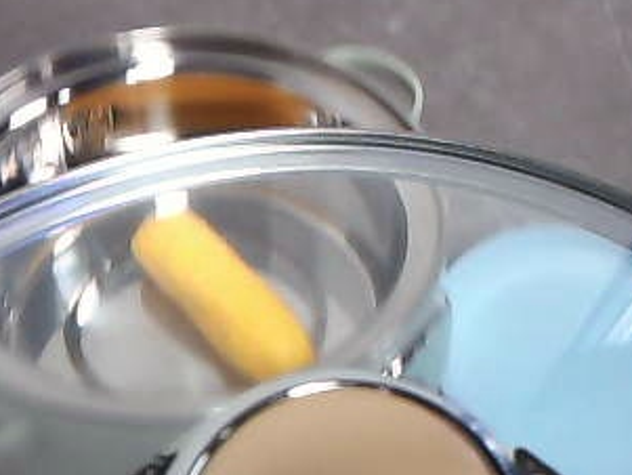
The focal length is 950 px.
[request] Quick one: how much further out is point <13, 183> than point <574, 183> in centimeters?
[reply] 28.6
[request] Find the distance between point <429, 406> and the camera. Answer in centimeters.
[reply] 10.8
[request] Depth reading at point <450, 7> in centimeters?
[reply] 76.6
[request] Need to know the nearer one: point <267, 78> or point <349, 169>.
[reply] point <349, 169>
